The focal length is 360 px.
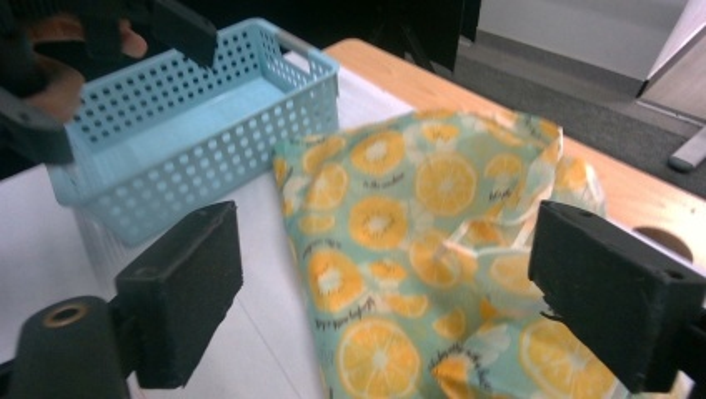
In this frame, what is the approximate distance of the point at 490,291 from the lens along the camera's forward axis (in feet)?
0.692

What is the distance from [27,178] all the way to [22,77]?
1.146ft

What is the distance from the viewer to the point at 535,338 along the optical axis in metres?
0.188

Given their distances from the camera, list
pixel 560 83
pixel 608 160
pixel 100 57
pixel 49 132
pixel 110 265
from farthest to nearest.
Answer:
1. pixel 560 83
2. pixel 608 160
3. pixel 110 265
4. pixel 100 57
5. pixel 49 132

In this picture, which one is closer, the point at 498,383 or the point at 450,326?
the point at 498,383

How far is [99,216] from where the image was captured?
12.50 inches

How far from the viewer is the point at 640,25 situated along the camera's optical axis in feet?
4.188

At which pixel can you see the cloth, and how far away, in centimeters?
(417,241), 29.7 centimeters

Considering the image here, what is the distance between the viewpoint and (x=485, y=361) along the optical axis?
0.188m

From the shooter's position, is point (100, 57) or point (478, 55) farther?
point (478, 55)

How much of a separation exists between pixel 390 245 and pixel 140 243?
256 millimetres

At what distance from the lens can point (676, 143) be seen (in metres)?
1.225

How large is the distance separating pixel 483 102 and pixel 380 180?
0.265 m

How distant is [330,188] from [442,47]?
1.201m

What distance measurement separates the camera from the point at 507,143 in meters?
0.288

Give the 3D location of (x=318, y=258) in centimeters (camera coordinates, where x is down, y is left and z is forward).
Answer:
(4.4, 2.4, 26.5)

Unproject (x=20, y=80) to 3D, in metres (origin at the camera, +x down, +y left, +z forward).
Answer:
(-0.064, 0.178, 0.194)

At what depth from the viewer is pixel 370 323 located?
9.36 inches
